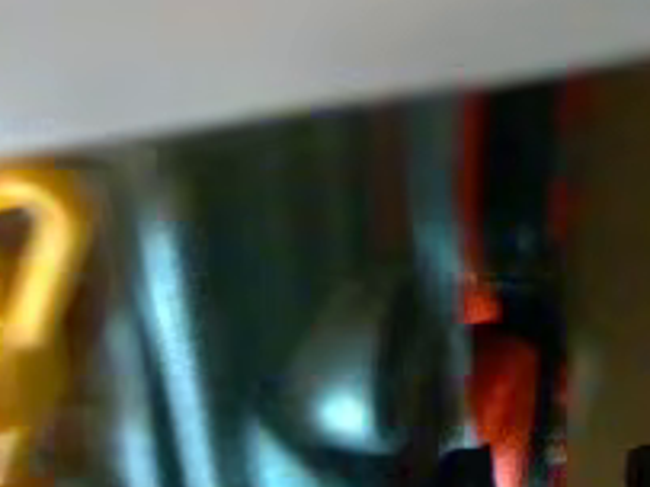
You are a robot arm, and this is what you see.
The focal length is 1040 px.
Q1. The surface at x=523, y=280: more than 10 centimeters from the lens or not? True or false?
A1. true

